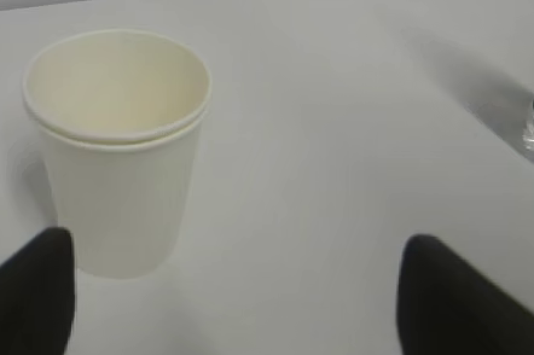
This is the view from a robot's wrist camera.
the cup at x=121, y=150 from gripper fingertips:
9 cm
